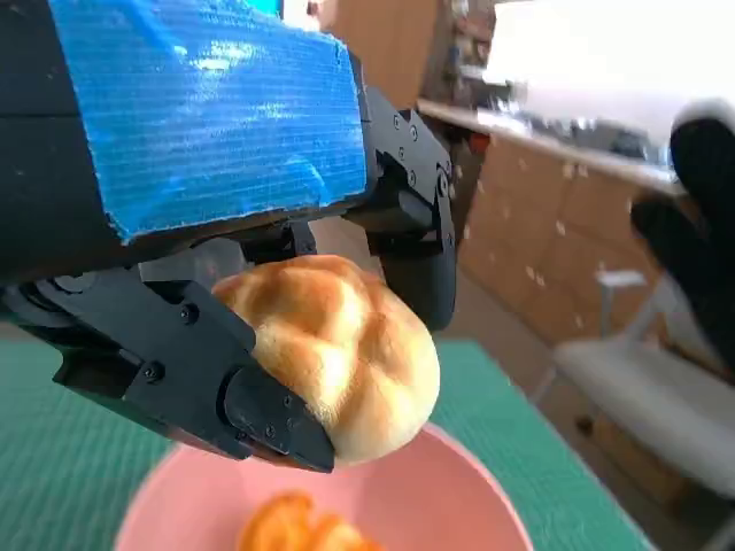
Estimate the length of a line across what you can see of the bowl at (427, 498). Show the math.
Actual span ~ 18.9 cm
Edge pixels: (141, 487), (500, 487)
Span in the image = 500 - 141 = 359 px
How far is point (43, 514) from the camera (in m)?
0.288
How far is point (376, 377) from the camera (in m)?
0.124
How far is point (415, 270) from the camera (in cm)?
15.6
